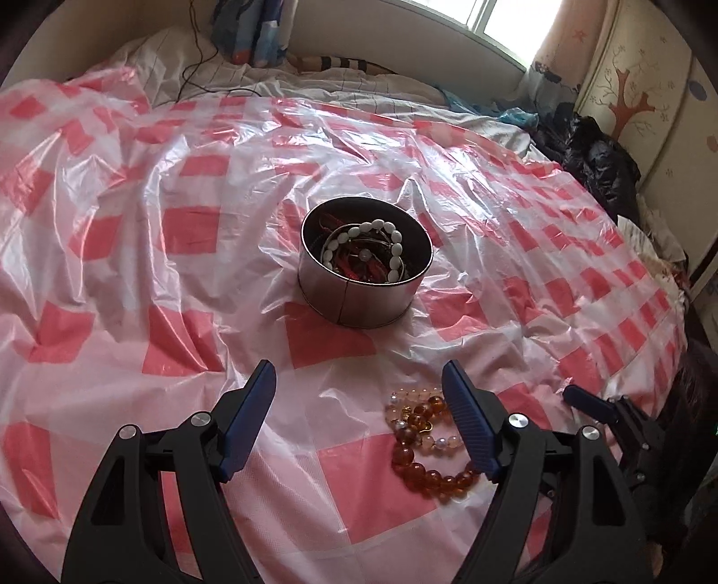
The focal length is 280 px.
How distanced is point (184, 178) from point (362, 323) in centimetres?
23.7

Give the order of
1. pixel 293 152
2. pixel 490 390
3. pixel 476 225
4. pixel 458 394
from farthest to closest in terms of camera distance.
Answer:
1. pixel 293 152
2. pixel 476 225
3. pixel 490 390
4. pixel 458 394

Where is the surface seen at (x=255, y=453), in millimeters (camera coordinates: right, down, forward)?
(-48, 76, 109)

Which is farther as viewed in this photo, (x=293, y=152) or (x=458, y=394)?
(x=293, y=152)

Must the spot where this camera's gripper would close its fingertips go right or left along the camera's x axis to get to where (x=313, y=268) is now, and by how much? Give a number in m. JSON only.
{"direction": "left", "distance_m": 0.027}

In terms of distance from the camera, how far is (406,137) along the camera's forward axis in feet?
1.630

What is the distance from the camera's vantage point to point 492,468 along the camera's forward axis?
5.7cm

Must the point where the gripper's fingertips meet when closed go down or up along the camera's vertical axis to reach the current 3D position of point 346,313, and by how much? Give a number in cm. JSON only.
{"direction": "up", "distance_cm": 2.1}

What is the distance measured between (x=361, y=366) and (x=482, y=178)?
483 millimetres

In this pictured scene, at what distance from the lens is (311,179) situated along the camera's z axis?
0.296m

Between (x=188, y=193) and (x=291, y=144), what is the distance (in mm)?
201

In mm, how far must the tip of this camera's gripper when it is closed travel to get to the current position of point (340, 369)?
41

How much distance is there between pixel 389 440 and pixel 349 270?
12.7cm

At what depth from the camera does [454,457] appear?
13.7 cm

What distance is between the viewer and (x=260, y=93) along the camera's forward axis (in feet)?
1.677

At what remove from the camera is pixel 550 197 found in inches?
23.10

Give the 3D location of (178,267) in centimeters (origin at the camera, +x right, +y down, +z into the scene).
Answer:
(-13.9, -2.0, 18.3)

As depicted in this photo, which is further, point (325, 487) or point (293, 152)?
point (293, 152)

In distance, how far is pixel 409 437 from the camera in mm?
141

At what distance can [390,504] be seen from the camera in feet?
0.362

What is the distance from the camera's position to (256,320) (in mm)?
177

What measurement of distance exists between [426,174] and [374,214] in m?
0.231

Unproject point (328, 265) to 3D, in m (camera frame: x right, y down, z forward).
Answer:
(-0.021, -0.020, 0.205)

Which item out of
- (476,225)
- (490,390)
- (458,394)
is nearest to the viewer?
(458,394)

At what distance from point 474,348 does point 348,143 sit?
38.0 cm

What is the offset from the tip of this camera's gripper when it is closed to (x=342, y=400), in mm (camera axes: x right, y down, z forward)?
(-8, 28, 22)

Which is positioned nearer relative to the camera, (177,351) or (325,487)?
(325,487)
